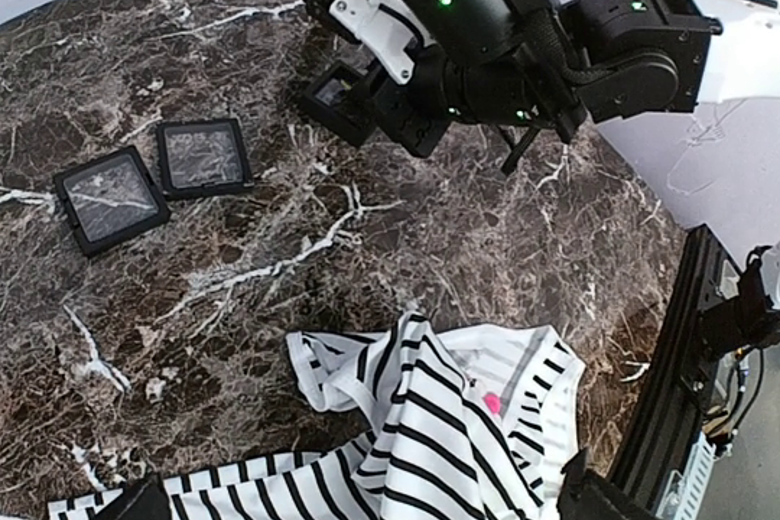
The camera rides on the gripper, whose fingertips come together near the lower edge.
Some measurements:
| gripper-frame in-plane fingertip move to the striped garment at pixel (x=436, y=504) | Right: 1.9 inches; down: 6.1 inches |
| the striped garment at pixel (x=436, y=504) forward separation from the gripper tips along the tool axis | 4.5 inches |
